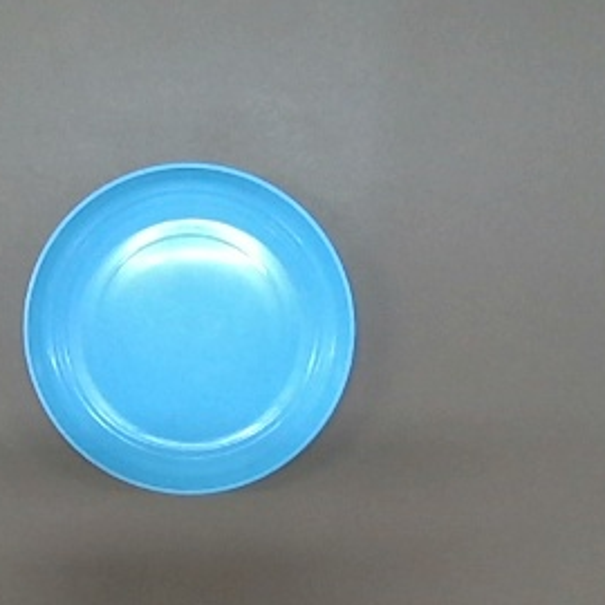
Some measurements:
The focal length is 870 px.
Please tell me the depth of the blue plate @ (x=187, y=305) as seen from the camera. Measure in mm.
532 millimeters
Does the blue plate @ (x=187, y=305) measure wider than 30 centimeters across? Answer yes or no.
no
